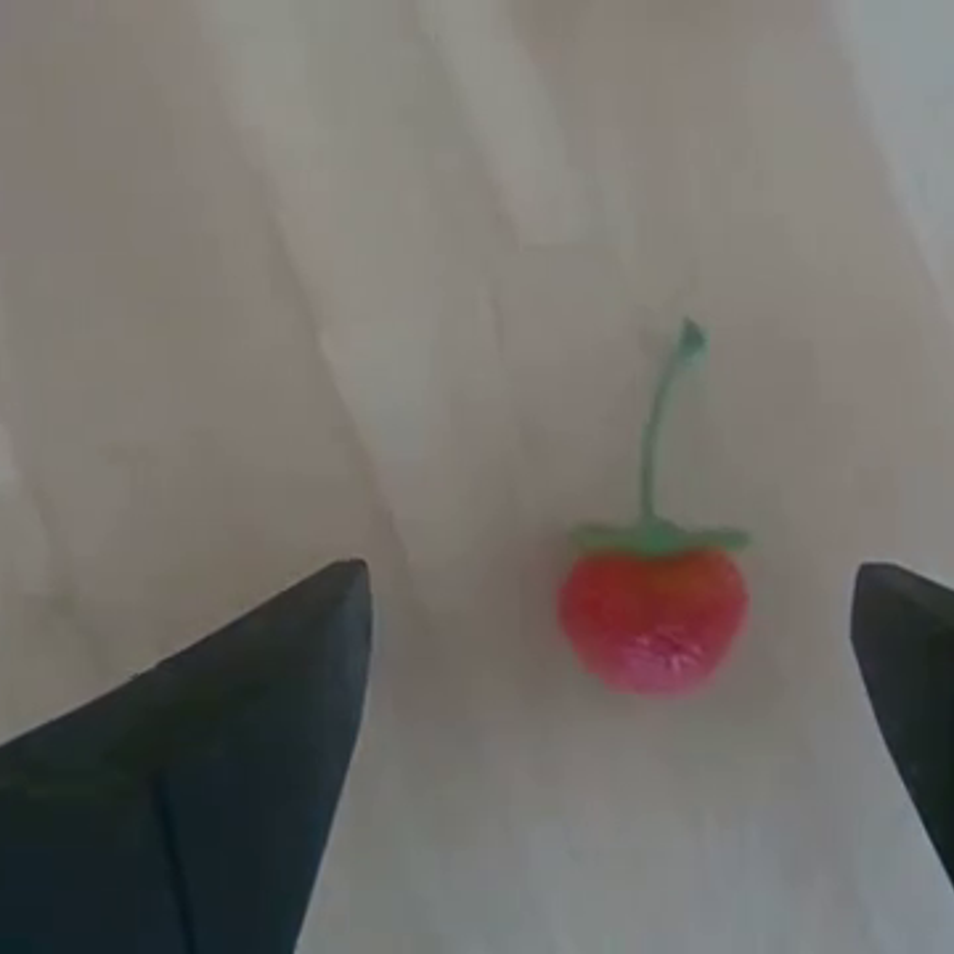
What side-to-side motion aligns the claw with the green stem located at (650, 536)?

1.0 cm to the right

What's the approach-axis offset to the green stem located at (650, 536) from the fingertips?

around 2.5 cm

